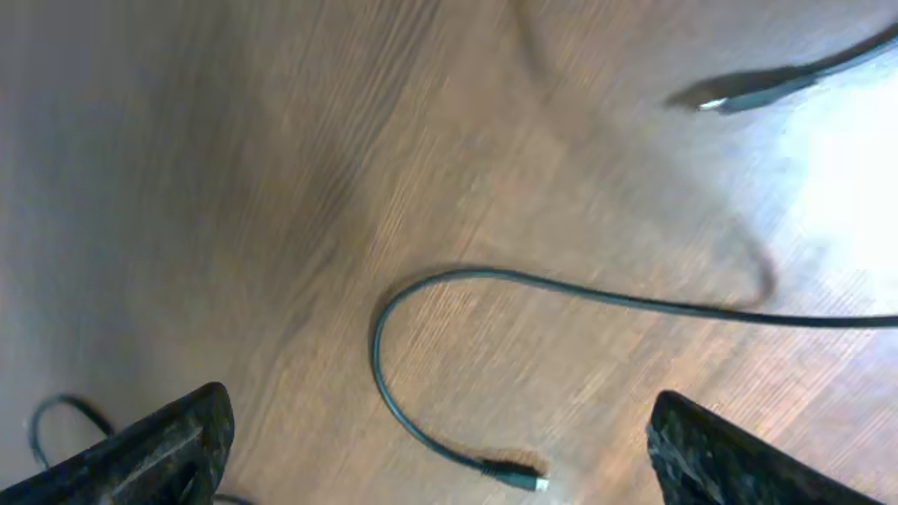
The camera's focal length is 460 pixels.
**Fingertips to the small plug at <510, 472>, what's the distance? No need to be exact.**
255 mm.

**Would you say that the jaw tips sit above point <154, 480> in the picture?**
Yes.

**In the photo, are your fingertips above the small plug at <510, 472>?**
Yes.

